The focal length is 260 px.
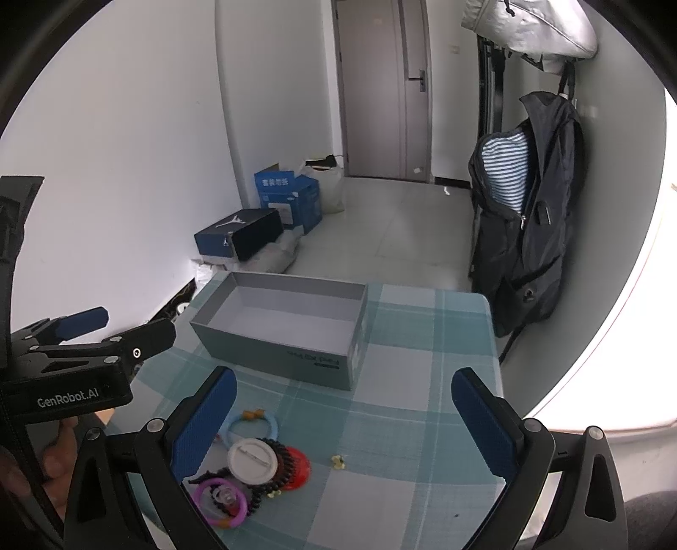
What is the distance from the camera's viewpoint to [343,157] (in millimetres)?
2294

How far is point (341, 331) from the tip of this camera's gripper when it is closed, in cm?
17.8

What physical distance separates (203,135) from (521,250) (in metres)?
1.266

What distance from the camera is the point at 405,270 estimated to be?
1.135m

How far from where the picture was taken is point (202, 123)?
86.3 cm

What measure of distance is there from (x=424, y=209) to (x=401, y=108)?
1.058 meters

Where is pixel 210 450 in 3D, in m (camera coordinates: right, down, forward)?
(-0.133, 0.155, 0.197)

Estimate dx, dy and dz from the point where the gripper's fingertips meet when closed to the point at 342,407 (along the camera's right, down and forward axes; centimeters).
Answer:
(-0.5, 7.5, 10.7)

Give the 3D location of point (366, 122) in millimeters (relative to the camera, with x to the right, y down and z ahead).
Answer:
(192, -1566, 2033)

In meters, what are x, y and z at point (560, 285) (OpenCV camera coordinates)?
(0.377, -0.013, 0.345)

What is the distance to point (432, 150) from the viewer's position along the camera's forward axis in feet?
6.497

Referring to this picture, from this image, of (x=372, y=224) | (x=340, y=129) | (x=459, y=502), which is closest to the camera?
(x=459, y=502)

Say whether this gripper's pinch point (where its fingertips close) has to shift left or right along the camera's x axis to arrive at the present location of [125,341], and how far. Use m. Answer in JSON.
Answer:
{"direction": "left", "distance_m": 0.109}

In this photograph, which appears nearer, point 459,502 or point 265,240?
point 459,502

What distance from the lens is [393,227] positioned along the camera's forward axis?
4.818 feet

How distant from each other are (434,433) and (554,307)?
0.368m

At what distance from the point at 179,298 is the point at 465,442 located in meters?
1.169

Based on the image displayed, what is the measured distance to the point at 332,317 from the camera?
32.1cm

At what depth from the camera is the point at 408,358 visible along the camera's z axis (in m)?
0.273

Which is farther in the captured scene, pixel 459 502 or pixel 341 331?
pixel 341 331

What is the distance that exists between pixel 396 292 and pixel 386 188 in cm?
190.7

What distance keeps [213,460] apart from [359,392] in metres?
0.166

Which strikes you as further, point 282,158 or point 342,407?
point 282,158

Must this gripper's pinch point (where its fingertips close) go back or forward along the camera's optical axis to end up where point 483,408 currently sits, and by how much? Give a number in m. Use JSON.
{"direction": "back", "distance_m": 0.056}

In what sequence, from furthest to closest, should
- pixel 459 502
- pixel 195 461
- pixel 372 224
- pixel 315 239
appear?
pixel 372 224
pixel 315 239
pixel 459 502
pixel 195 461

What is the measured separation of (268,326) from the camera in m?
0.321

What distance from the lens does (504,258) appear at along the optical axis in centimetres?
39.4
